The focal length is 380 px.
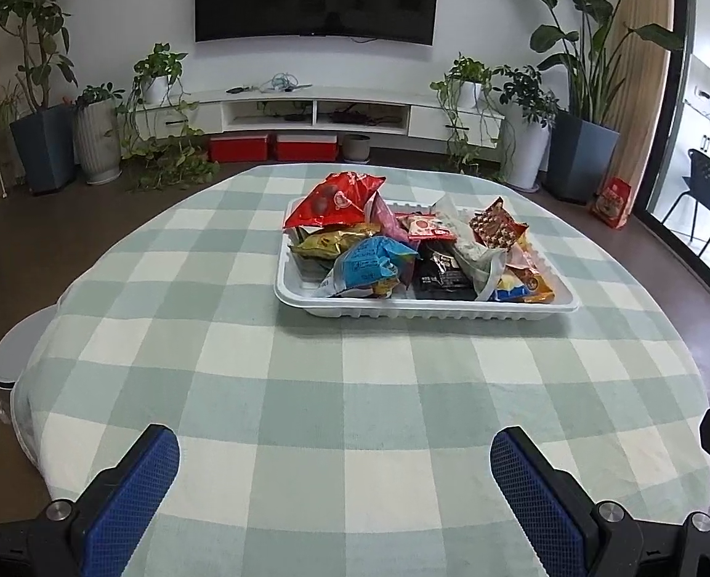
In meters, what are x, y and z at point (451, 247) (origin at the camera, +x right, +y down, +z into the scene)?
(0.088, -0.038, 0.340)

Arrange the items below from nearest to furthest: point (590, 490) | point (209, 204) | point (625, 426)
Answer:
point (590, 490)
point (625, 426)
point (209, 204)

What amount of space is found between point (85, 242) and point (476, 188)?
1531 millimetres

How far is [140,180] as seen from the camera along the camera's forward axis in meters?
1.758

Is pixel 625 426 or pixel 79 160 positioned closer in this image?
pixel 625 426

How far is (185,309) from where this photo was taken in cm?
30.0

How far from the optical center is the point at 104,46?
5.106 ft

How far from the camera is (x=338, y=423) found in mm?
226

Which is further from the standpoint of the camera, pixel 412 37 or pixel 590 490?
pixel 412 37

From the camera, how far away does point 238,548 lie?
15.4cm

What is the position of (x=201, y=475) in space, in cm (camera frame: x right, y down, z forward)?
(-8.8, 10.6, 18.6)

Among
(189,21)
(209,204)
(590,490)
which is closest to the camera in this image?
(590,490)

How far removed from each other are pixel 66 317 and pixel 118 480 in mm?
297

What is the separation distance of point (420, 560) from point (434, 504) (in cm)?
3.5

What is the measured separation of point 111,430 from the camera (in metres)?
0.198

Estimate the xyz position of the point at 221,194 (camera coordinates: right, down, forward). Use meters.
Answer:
(-0.184, -0.134, 0.495)

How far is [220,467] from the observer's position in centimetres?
19.2

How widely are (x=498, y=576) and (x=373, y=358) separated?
0.175m

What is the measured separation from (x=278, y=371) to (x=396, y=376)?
0.084 metres

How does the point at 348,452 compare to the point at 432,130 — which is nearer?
the point at 348,452

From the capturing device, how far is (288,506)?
0.585ft

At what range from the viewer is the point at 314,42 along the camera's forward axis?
184.0 centimetres

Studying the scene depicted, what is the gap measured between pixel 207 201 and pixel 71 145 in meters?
2.141
